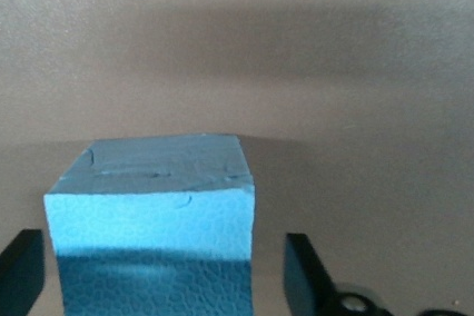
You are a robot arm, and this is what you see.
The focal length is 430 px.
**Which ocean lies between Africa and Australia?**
The Indian Ocean lies between Africa and Australia.

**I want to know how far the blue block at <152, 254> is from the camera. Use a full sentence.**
The z-distance from the camera to the blue block at <152, 254> is 11.7 cm.

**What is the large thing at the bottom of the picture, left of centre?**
A blue foam-like block

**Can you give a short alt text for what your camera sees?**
A blue foam-like block sits on a plain grey-brown surface, with dark gripper fingers on either side.

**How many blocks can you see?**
I can see one block.

